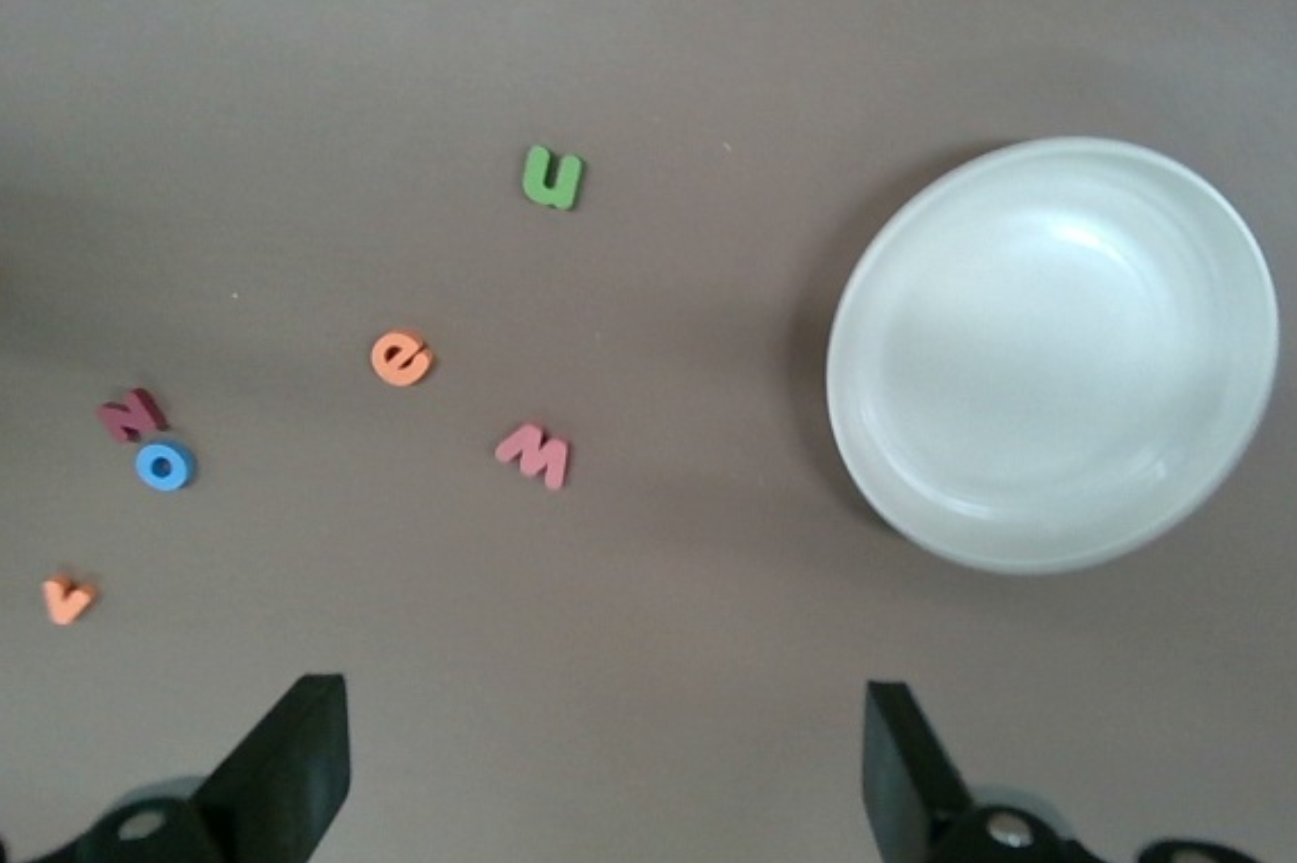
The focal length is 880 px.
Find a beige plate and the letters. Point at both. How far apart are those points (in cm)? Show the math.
Beige plate: at (1052, 355), depth ≈ 40.8 cm
Letters: at (530, 450), depth ≈ 42.7 cm
Offset in the image plane ≈ 25.0 cm
Depth offset = 42.7 - 40.8 = 1.9 cm
Distance = √(offset in the image plane² + depth offset²) = √(25.0² + 1.9²) = 25.1 cm
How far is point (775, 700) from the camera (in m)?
0.470
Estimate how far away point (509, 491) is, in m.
0.440
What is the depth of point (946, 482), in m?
0.425
